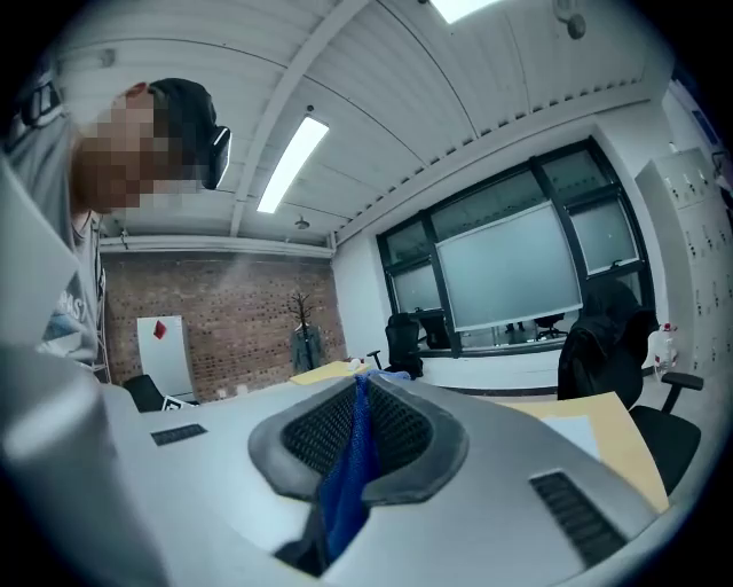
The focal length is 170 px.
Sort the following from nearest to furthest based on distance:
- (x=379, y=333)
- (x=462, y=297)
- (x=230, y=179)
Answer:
(x=230, y=179)
(x=462, y=297)
(x=379, y=333)

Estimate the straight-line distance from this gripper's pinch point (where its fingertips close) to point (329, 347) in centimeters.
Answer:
342.6

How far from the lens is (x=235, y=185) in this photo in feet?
5.193

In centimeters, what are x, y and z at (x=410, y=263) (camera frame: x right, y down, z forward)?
(76.8, -45.3, 273.0)

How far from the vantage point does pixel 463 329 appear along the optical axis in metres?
2.196

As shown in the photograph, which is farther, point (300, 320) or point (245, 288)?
point (300, 320)

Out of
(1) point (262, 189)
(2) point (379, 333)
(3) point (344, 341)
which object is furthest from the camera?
(3) point (344, 341)

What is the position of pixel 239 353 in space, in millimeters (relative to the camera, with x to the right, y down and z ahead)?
(-1861, 948, 2208)

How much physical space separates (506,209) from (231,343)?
4264 millimetres

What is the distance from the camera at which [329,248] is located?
3320 millimetres

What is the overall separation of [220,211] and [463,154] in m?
3.300

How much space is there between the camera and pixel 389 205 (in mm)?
2486

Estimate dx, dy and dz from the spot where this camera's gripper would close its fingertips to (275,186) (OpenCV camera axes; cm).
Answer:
(-83.3, -105.6, 129.9)

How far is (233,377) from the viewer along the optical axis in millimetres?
2048

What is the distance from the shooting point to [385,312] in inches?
111.47

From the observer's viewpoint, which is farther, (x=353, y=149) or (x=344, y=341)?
(x=344, y=341)

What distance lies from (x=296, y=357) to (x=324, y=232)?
7.889 feet

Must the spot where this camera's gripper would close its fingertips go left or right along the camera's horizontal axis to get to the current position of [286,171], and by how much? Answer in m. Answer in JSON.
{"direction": "left", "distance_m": 0.663}

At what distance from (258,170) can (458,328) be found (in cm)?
321.8

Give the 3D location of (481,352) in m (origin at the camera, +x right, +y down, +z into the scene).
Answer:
(1.602, 0.834, 2.004)

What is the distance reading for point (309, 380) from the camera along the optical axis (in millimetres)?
1510

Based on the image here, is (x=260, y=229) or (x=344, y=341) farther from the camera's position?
(x=344, y=341)

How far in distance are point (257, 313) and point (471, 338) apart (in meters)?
3.280

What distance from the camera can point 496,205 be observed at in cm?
183.2

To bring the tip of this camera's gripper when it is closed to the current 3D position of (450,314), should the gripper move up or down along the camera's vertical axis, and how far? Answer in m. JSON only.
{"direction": "down", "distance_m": 0.283}

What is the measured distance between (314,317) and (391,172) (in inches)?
107.37

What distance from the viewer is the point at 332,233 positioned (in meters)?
3.393
